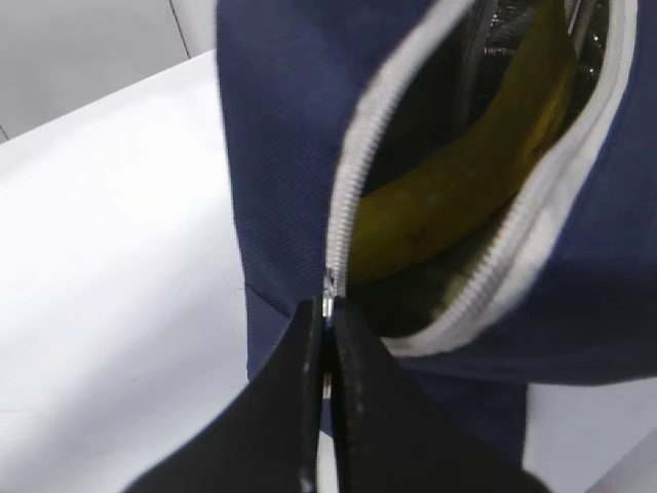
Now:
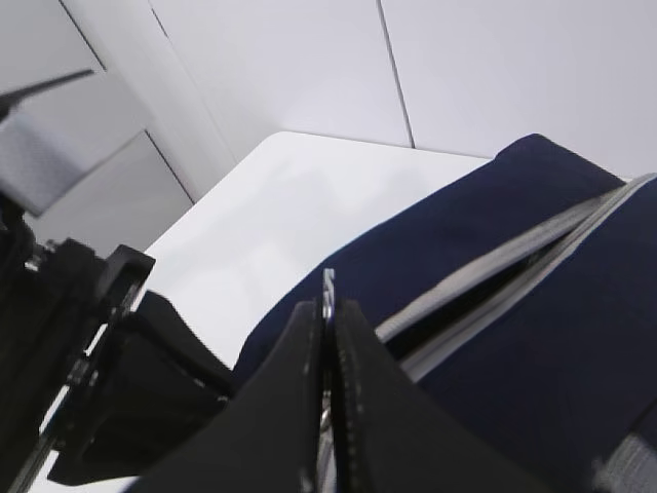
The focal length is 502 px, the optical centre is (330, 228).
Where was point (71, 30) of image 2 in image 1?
out of view
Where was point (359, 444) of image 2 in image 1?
on the gripper
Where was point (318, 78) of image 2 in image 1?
out of view
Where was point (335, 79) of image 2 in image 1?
out of view
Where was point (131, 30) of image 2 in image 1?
out of view
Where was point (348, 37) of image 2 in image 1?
out of view
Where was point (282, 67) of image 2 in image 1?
out of view
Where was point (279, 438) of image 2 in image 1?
on the gripper
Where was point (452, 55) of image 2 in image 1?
out of view
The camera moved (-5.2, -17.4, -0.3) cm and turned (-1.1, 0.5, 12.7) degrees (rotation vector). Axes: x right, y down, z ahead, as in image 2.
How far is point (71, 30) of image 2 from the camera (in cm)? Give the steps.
In image 1: out of view, so can't triangulate
Estimated depth ~ 90.5 cm
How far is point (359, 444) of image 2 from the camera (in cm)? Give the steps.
In image 1: it moves with the camera, so can't triangulate
Estimated depth ~ 6.6 cm
